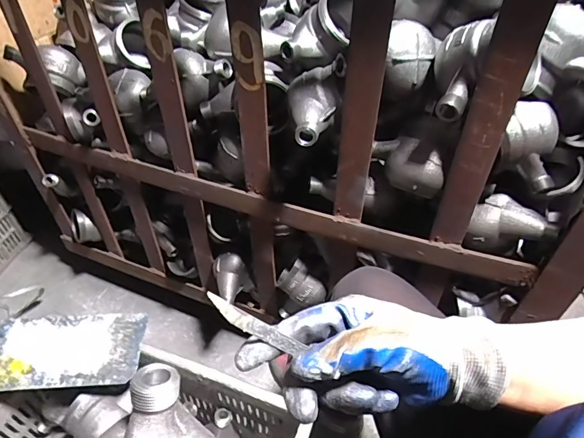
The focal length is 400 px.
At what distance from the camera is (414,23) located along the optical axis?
42.8cm

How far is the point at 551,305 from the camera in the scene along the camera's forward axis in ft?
1.689

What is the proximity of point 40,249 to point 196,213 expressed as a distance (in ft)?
2.252

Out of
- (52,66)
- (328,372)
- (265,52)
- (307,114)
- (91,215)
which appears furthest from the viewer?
(91,215)

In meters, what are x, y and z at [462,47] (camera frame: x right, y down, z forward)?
(0.169, -0.170, 0.399)

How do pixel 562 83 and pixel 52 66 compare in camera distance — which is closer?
pixel 562 83

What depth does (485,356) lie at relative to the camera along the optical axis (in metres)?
0.281

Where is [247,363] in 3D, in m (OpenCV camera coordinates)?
(-0.032, 0.102, 0.284)

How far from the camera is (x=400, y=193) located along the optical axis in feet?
1.702

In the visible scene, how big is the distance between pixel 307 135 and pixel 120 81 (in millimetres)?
348

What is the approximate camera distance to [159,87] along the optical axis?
1.832 feet

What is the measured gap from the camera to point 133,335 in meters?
0.641

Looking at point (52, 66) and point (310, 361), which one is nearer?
point (310, 361)

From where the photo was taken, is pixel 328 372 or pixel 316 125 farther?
pixel 316 125

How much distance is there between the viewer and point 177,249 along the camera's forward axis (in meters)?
0.852

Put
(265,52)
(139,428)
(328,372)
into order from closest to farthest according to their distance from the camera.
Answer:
(139,428)
(328,372)
(265,52)

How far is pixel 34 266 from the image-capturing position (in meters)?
1.093

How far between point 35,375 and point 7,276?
2.000 feet

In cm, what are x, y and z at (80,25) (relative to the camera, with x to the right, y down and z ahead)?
(-28.0, -25.7, 53.5)

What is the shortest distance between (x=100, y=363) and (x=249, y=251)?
290mm

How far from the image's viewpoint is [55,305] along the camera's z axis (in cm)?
101.2

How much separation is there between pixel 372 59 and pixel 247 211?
0.964ft

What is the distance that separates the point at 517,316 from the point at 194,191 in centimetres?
50.8
